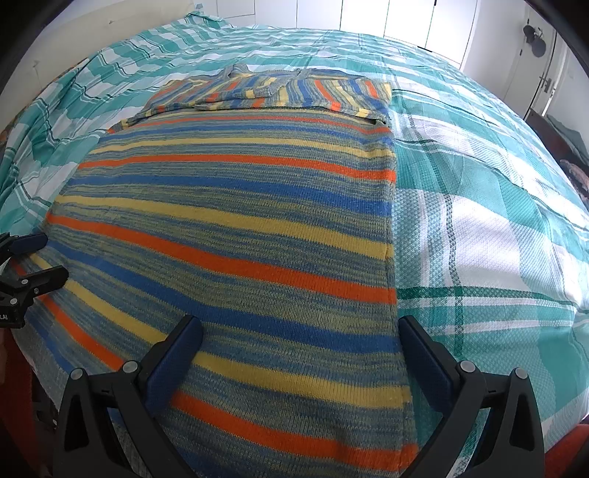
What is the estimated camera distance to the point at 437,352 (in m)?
0.070

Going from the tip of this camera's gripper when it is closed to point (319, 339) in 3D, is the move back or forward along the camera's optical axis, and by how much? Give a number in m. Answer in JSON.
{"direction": "back", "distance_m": 0.031}

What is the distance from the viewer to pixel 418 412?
73mm

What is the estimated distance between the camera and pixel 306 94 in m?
0.239

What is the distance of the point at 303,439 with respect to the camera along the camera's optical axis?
7.1cm

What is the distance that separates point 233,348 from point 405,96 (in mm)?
393

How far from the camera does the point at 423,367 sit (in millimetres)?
72

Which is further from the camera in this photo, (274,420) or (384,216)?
(384,216)

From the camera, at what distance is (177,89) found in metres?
0.300

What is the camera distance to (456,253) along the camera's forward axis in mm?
112

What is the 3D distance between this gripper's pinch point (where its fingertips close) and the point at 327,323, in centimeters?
3.0

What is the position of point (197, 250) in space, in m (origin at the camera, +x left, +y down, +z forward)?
(0.057, -0.001, 0.121)

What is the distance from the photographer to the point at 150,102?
0.884 feet

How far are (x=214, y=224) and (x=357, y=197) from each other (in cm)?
8.9

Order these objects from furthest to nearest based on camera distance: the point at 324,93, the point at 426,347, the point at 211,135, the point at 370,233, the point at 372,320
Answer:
1. the point at 324,93
2. the point at 211,135
3. the point at 370,233
4. the point at 372,320
5. the point at 426,347

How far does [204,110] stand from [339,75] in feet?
0.774

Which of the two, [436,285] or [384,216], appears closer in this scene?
[436,285]

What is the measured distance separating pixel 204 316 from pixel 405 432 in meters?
0.110

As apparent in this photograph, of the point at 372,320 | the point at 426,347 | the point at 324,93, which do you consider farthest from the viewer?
the point at 324,93

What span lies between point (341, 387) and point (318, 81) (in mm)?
370

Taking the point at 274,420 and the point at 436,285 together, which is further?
the point at 436,285

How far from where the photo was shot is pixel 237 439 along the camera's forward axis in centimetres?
7.0

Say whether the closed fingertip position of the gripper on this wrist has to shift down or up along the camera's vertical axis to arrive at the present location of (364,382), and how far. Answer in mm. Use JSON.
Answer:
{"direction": "down", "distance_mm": 21}

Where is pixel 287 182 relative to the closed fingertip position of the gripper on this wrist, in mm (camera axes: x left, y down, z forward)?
(8, -82, 14)

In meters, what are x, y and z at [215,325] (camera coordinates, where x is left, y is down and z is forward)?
(0.040, 0.036, 0.101)

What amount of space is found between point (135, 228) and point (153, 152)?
97 millimetres

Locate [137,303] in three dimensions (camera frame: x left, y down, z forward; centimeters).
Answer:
(9.1, 2.9, 10.3)
